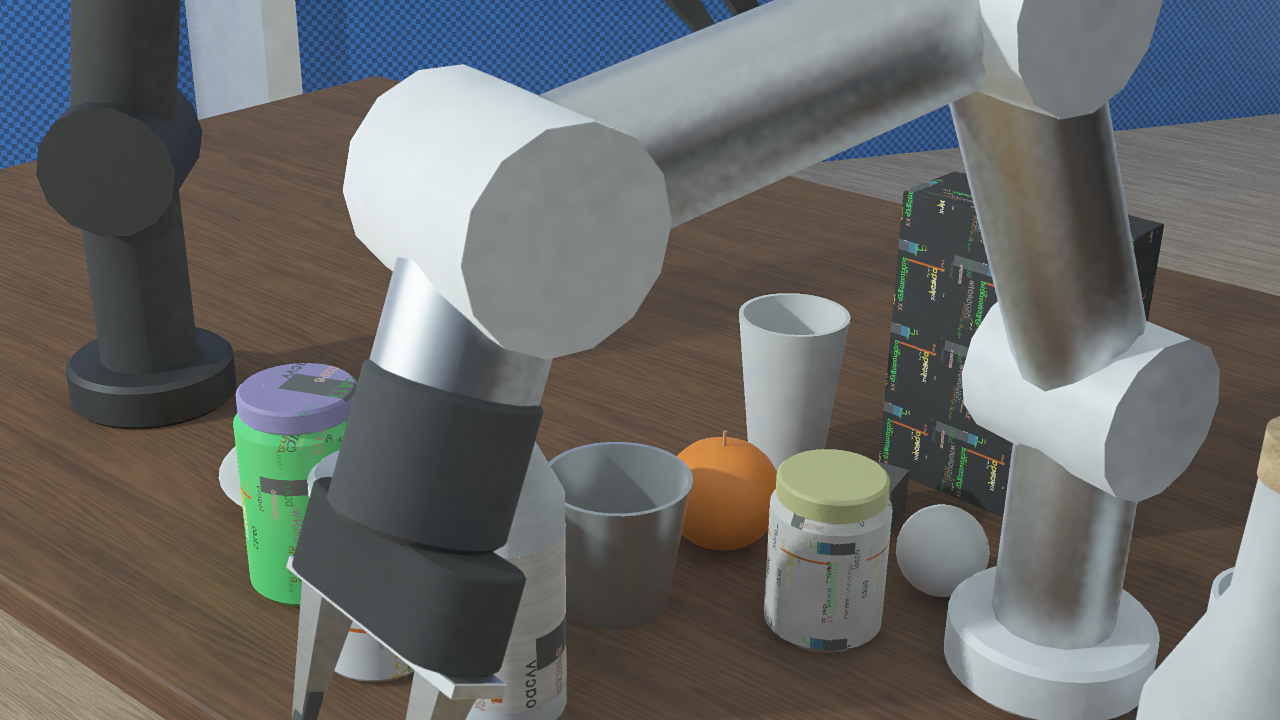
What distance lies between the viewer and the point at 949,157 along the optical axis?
4291 mm

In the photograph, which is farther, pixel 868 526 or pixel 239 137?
pixel 239 137

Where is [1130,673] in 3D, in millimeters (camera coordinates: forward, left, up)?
(825, -267, -170)

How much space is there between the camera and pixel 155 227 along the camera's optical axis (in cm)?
110.0

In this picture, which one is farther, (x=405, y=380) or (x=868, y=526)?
(x=868, y=526)

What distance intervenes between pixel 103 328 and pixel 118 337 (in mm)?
15

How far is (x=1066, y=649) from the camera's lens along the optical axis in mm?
837

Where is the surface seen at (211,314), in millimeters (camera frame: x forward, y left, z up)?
(1332, 376, 40)

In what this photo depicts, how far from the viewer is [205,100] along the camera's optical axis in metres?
3.532

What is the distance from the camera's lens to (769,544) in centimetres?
88.8

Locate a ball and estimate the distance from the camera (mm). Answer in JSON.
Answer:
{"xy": [941, 549], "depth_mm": 914}

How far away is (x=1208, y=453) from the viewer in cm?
112.3

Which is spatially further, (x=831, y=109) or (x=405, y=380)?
(x=831, y=109)

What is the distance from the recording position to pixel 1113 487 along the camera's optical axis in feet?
2.516

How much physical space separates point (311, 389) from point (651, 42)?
3135mm

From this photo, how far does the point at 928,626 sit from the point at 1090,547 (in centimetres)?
13.9

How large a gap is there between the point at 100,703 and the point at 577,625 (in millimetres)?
1325

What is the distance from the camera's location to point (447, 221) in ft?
1.748
